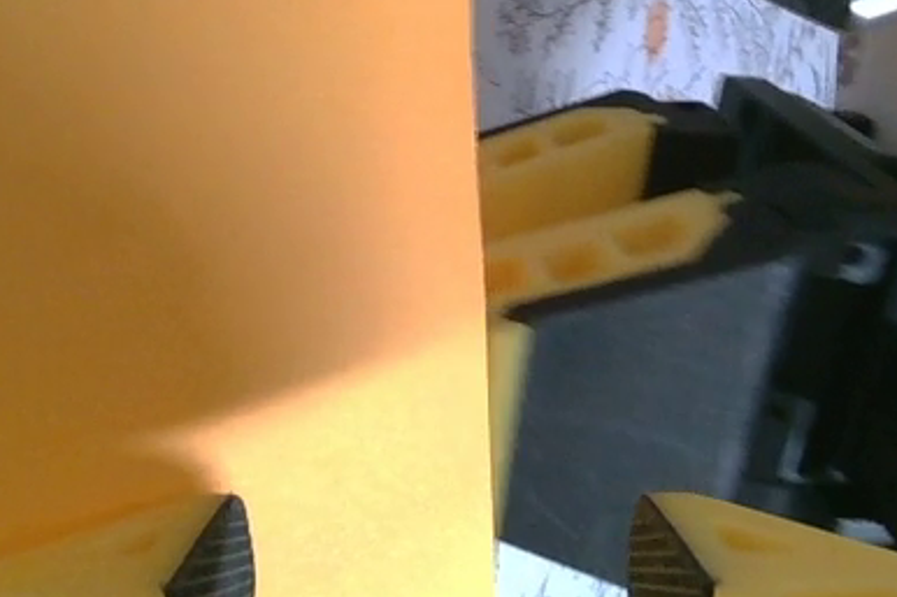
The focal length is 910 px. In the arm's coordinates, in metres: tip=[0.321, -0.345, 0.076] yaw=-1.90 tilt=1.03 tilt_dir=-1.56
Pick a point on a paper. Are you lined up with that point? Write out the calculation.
Paper: at (77, 180)
Spot straight below the gripper: (300, 489)
Gap right in the picture ≈ -0.021 m
Gap up in the picture ≈ 0.038 m
Picture right, in the arm's axes = (cos(yaw), sin(yaw)) = (cos(-1.90), sin(-1.90)) = (-0.323, -0.946)
Picture up, in the arm's axes = (-sin(yaw), cos(yaw)) = (0.946, -0.323)
Move = gap right · picture right + gap up · picture up = -0.021 · (-0.323, -0.946) + 0.038 · (0.946, -0.323) = (0.043, 0.008) m
Goal = tip + move = (0.321, -0.345) + (0.043, 0.008) = (0.364, -0.337) m
Length of the move = √(0.043² + 0.008²) = 0.044 m
Lined up (within 0.02 m)? 0.044 ≥ 0.02, so no
